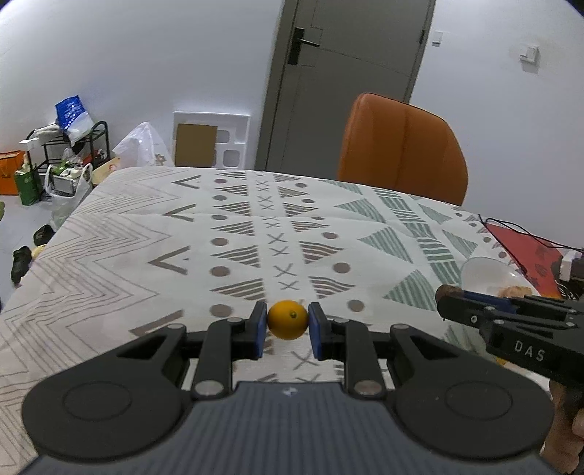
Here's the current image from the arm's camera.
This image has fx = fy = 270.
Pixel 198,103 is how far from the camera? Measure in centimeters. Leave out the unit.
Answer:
137
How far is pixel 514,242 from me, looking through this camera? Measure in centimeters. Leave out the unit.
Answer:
48
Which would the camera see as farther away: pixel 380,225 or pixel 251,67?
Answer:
pixel 251,67
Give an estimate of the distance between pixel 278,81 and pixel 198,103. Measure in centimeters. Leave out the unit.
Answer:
48
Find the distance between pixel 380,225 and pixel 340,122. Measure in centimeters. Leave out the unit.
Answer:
139
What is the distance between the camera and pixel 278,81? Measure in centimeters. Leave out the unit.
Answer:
135
